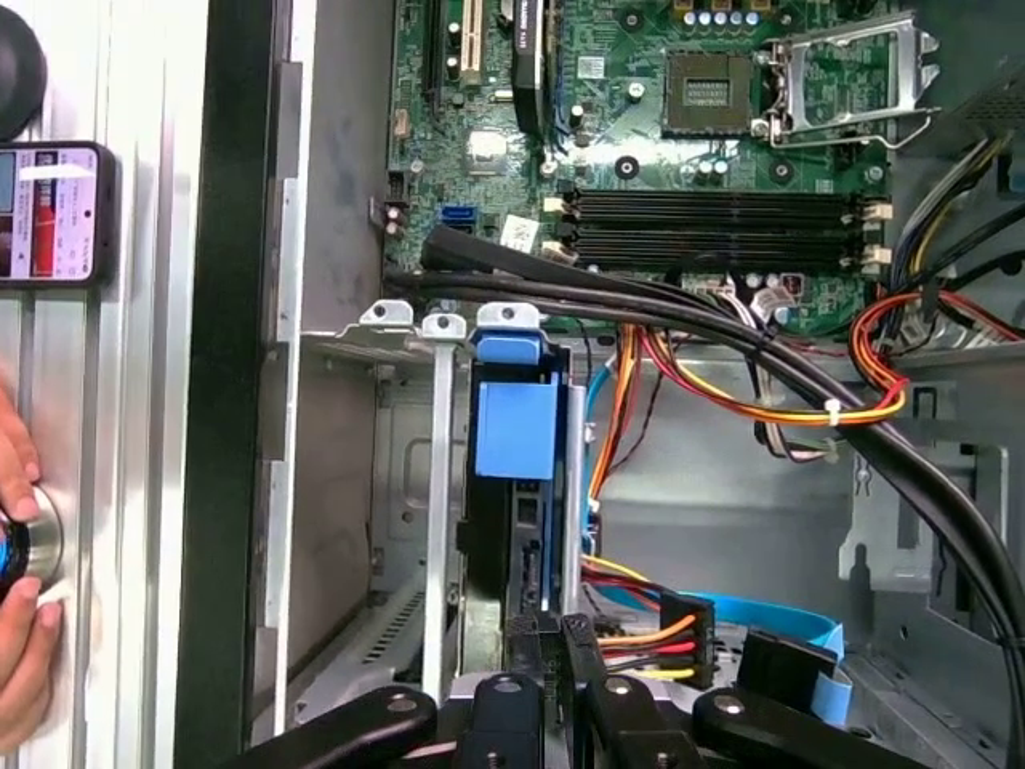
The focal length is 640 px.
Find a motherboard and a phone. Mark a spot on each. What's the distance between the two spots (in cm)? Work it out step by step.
Motherboard: at (585, 135), depth ≈ 31.2 cm
Phone: at (58, 185), depth ≈ 34.0 cm
Difference in the image plane ≈ 28.3 cm
Depth difference = 34.0 − 31.2 = 2.8 cm
Distance = √(difference in the image plane² + depth difference²) = √(28.3² + 2.8²) = 28.4 cm
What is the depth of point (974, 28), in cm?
25.4
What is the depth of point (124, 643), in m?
0.349
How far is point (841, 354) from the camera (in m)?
0.302
